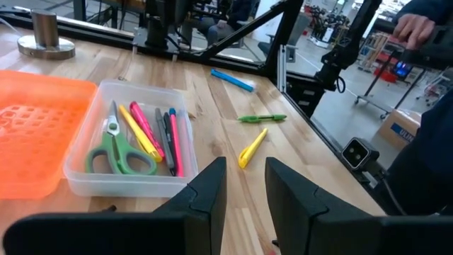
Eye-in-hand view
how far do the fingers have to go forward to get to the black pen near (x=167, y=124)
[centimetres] Approximately 24.9 centimetres.
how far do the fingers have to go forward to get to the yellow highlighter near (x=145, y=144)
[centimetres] Approximately 18.3 centimetres.
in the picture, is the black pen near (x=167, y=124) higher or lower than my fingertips Higher.
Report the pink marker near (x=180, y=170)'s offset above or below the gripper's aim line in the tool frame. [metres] Down: 0.094 metres.
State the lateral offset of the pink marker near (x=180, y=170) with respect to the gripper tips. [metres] Left: 0.072 metres.
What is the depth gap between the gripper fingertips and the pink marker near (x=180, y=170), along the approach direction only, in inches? Approximately 6.4 inches.
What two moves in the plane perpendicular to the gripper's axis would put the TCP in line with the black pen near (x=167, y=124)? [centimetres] Left: 10.7 centimetres / down: 6.1 centimetres.
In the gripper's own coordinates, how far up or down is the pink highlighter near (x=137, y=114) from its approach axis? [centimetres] Down: 4.3 centimetres.
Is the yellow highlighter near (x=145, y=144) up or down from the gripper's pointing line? Down.
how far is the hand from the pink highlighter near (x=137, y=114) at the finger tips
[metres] Approximately 0.290 metres.
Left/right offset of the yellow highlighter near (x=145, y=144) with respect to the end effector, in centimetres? Left: 12.1 centimetres.
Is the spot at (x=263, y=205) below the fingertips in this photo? Yes.
